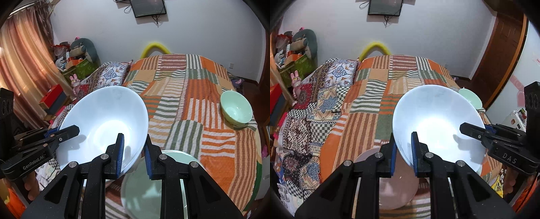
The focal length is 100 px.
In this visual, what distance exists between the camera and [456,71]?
1.902m

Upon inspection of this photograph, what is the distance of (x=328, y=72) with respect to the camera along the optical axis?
52.1cm

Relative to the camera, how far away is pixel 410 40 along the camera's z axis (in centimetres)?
126.4

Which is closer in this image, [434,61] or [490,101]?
[490,101]

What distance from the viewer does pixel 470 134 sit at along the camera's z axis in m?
0.130

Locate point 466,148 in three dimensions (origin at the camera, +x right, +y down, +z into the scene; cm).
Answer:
(9.9, 6.4, 13.9)

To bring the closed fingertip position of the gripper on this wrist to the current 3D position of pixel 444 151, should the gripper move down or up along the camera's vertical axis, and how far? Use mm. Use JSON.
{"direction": "down", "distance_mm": 32}

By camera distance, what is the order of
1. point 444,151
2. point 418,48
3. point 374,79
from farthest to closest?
1. point 418,48
2. point 374,79
3. point 444,151

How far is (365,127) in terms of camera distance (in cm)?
32.6

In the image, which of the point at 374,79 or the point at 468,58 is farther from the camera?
the point at 468,58

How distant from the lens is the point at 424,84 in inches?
21.70

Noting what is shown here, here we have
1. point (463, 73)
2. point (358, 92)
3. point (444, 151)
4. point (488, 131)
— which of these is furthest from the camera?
point (463, 73)

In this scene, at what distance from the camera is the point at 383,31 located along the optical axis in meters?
1.067

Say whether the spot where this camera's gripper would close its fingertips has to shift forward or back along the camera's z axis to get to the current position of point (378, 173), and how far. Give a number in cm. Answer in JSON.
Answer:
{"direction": "back", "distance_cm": 6.7}

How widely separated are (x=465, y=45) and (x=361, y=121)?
211.5cm

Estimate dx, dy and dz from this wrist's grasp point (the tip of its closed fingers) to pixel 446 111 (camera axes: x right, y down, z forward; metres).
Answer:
(0.072, -0.031, 0.041)

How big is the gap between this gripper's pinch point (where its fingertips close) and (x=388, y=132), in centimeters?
20.6

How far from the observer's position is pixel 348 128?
31.8cm

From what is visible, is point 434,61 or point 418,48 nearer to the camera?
point 418,48

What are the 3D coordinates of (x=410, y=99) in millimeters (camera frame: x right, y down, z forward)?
(7, -14, 143)

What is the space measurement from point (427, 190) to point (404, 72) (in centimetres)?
65.4

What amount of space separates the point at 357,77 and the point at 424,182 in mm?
644

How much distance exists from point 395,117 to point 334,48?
156.3 cm

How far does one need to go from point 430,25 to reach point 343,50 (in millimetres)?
1276

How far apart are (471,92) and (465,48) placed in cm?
168.4

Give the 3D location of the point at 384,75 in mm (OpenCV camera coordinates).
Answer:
(-129, -214, 625)

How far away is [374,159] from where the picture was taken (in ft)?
0.234
